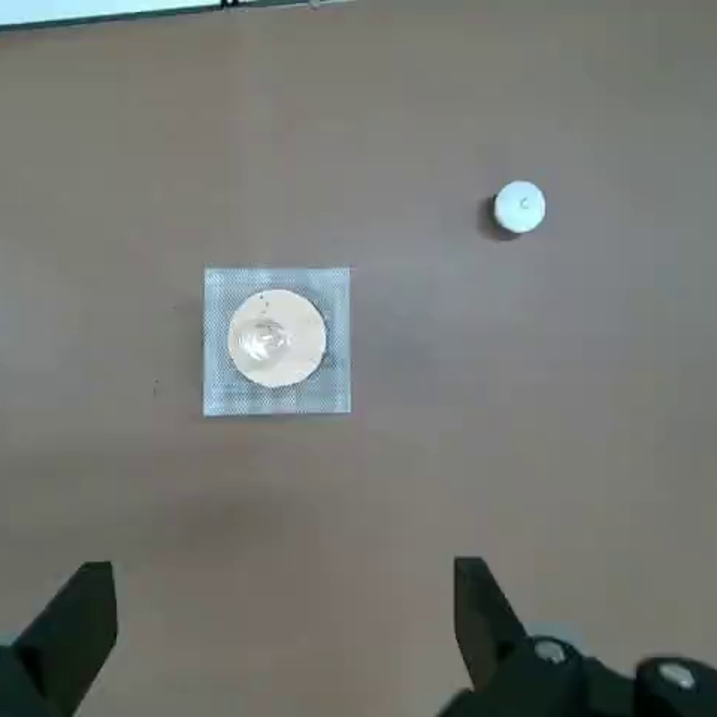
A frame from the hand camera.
1. Seen from my wrist camera, is the round tan disc above or below my line, and how far? Measure in m.
Up by 0.042 meters
2. lateral offset of the round tan disc from the gripper fingers? Measure in m.
Left by 0.029 meters
3. Measured only along the gripper's pointing direction, how far away from the fingertips is the round tan disc? Measure in m.
0.342 meters
